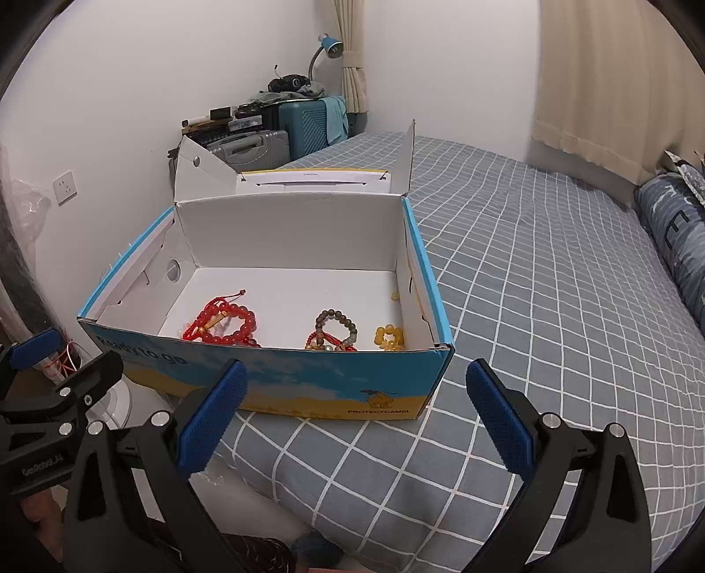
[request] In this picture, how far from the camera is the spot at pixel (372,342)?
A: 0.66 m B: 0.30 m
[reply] B
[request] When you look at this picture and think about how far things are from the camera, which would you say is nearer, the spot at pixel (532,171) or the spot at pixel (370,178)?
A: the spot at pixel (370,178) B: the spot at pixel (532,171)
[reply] A
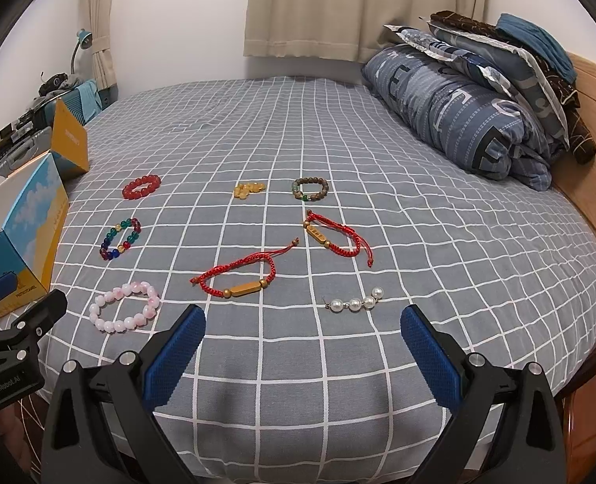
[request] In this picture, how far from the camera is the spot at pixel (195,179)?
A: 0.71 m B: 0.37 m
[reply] B
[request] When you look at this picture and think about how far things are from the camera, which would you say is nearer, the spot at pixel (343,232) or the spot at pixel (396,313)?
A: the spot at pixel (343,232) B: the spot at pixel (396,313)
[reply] B
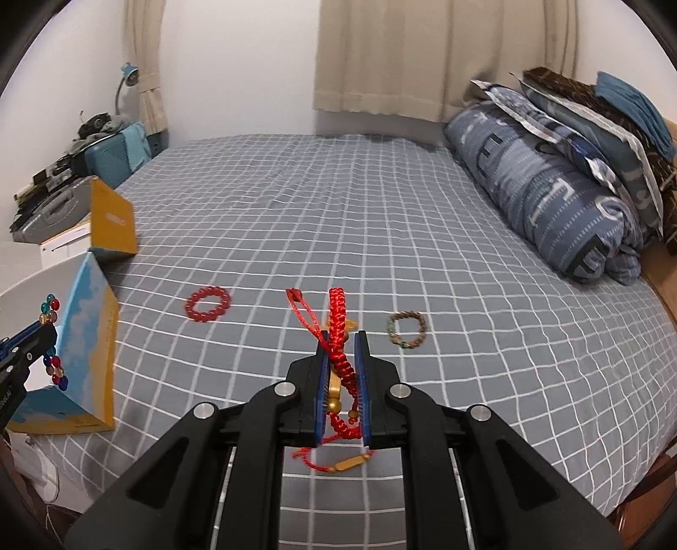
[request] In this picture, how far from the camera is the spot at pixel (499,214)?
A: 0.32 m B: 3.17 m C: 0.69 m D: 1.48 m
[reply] C
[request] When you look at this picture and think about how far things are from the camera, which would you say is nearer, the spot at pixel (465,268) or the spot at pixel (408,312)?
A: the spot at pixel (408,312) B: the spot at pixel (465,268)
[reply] A
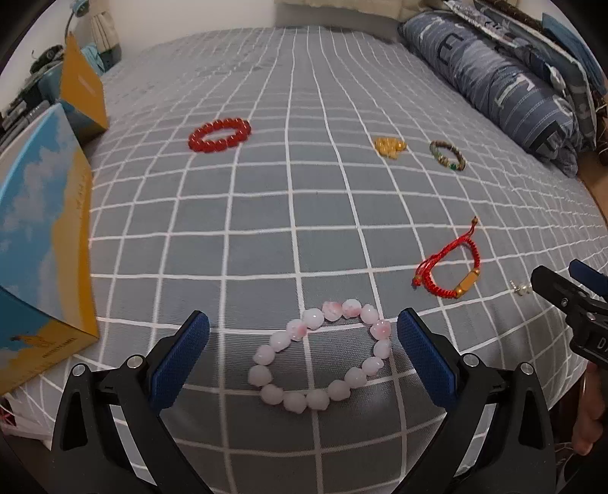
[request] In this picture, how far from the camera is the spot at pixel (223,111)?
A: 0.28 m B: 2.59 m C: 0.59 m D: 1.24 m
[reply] A
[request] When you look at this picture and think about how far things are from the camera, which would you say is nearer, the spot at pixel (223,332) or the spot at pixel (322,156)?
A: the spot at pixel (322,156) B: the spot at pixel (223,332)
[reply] B
